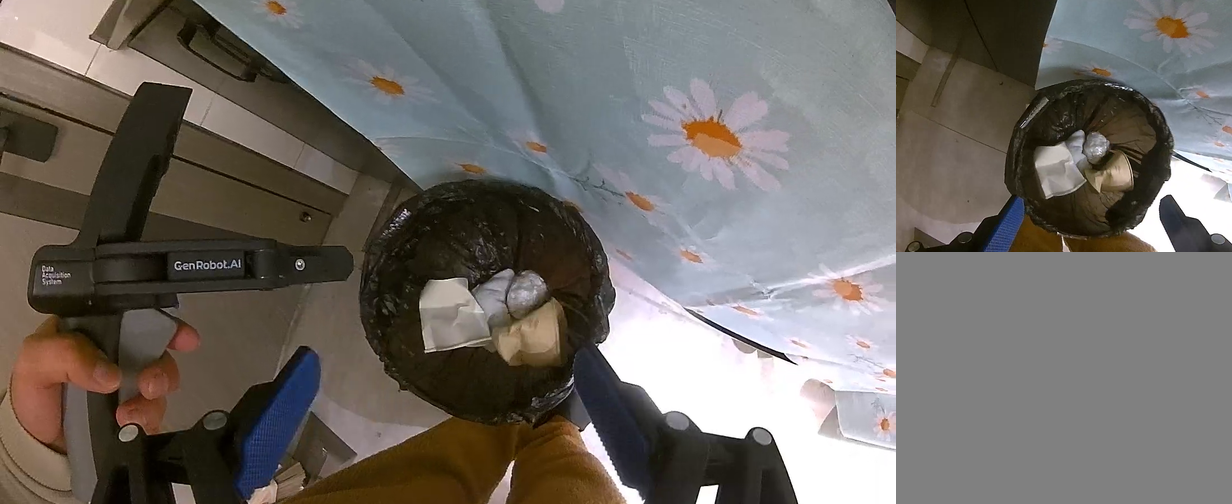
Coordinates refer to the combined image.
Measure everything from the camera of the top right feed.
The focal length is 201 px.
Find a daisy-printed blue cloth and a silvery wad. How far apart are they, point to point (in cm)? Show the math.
Daisy-printed blue cloth: pixel (1206, 42), depth ≈ 10.5 cm
Silvery wad: pixel (1097, 149), depth ≈ 37.4 cm
Offset in the image plane ≈ 10.2 cm
Depth offset = 37.4 - 10.5 = 26.9 cm
Straight-line distance = √(offset in the image plane² + depth offset²) = √(10.2² + 26.9²) = 28.8 cm
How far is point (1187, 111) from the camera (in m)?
0.24
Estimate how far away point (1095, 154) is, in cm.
37.4
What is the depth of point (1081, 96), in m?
0.32
